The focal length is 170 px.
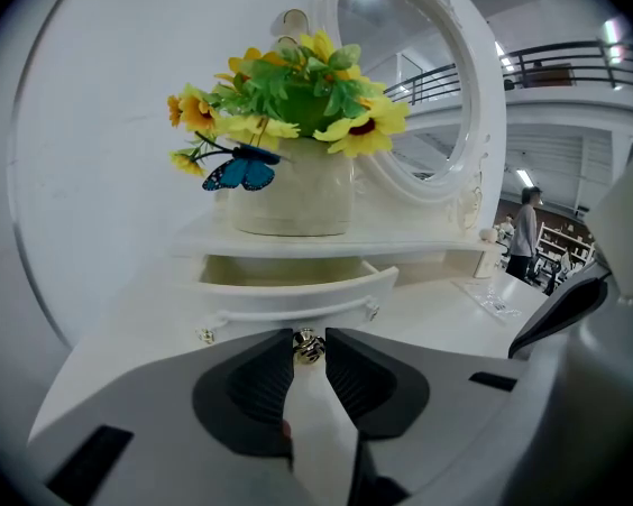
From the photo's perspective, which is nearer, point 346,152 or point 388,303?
point 346,152

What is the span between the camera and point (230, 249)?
108 millimetres

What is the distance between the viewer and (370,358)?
0.226 feet

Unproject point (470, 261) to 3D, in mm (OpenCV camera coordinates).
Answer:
(394, 27, 347)

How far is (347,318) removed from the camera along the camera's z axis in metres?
0.123

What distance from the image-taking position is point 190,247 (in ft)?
0.350

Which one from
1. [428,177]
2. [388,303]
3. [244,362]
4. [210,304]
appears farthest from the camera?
[428,177]

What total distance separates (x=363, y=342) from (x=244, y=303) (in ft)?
0.238

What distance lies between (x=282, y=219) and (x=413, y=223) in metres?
0.318

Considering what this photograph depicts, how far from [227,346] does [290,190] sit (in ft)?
0.345

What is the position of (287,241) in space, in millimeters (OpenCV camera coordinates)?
(-21, -8, 123)

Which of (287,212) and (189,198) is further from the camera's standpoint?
(189,198)

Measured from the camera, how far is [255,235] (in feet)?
0.405

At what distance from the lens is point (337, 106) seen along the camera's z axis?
0.058m

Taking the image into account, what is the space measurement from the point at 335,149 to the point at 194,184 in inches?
10.17

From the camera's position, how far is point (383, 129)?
58mm

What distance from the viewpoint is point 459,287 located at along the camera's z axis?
283 millimetres
